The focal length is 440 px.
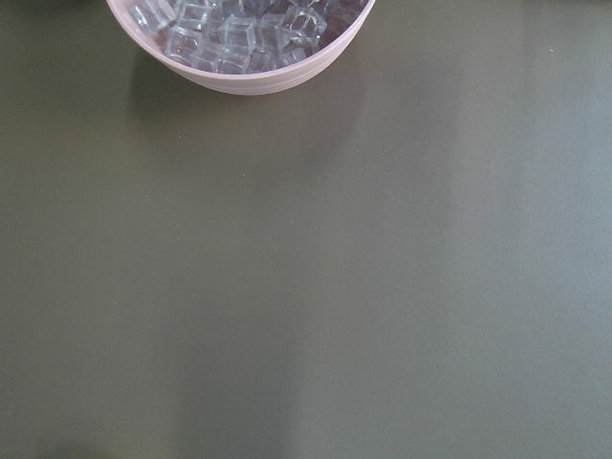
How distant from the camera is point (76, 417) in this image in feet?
1.151

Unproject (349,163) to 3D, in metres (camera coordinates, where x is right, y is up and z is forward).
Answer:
(0.036, 0.055, 0.372)

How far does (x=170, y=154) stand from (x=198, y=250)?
8.6cm

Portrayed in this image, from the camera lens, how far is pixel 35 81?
1.280ft

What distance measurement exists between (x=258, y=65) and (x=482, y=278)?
0.793ft

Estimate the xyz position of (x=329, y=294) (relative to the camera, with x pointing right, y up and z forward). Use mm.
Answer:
(18, -53, 358)

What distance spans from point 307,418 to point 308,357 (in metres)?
0.046

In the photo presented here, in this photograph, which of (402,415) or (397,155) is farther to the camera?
(397,155)

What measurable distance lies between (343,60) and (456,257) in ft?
0.634

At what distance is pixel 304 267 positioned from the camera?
0.362 meters

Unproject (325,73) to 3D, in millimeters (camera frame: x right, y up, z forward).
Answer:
(16, 134, 383)

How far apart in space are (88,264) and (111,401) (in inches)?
4.40

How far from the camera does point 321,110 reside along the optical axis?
14.92 inches

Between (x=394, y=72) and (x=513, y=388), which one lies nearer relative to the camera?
(x=513, y=388)

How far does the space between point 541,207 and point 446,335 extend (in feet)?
0.432

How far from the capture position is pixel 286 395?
34.8cm

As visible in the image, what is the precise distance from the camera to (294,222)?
14.44 inches

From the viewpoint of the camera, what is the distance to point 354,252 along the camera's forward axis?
1.188ft

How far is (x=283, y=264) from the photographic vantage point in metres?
0.362

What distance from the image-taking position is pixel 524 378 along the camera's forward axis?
34.5 centimetres

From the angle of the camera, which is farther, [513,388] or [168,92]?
[168,92]
